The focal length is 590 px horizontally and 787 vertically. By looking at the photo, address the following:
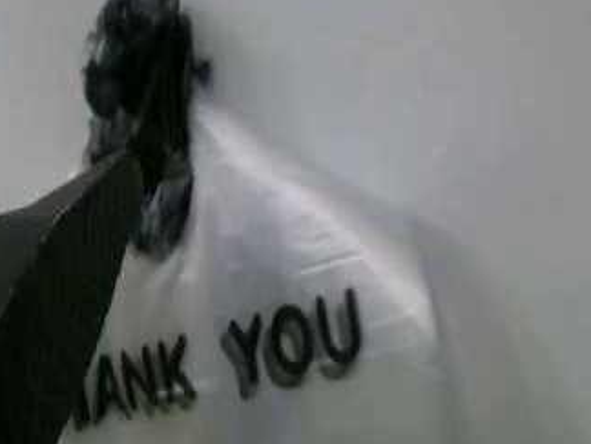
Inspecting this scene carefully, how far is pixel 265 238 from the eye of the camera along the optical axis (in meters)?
0.343

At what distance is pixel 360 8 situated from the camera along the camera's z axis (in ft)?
1.163

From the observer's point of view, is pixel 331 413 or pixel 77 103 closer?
pixel 331 413

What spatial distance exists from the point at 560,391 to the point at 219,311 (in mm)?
202

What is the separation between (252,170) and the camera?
34.9 centimetres

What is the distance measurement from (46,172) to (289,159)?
179 millimetres

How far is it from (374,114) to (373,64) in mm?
23

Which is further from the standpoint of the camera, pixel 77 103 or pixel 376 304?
pixel 77 103

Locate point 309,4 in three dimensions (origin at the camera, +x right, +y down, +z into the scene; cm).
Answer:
(0.9, -10.1, 36.2)

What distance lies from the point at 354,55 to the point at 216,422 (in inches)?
7.24

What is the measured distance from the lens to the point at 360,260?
0.323 m

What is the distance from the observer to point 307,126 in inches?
14.47

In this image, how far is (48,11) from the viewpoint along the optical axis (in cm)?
40.9

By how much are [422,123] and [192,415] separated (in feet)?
0.624

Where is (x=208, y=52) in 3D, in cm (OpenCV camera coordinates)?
(-5.6, -8.3, 38.1)

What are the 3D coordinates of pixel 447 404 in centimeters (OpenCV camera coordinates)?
(8.1, 7.2, 31.4)

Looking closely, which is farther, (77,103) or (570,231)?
(77,103)

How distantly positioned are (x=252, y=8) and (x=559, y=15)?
18.5 cm

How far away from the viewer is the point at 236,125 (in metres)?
0.362

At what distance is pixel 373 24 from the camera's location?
0.353 metres

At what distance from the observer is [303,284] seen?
0.333m
